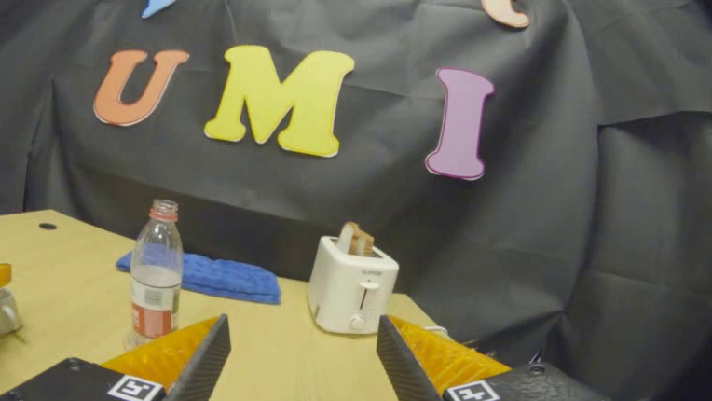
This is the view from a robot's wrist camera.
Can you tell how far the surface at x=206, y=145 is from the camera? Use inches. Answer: 26.1 in
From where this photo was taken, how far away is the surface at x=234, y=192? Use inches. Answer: 26.1 in
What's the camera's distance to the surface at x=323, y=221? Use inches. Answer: 26.6 in
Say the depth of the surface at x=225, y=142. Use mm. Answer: 668 mm
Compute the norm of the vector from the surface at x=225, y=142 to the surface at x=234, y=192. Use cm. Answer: 14.5 cm
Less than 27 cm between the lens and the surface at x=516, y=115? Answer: No
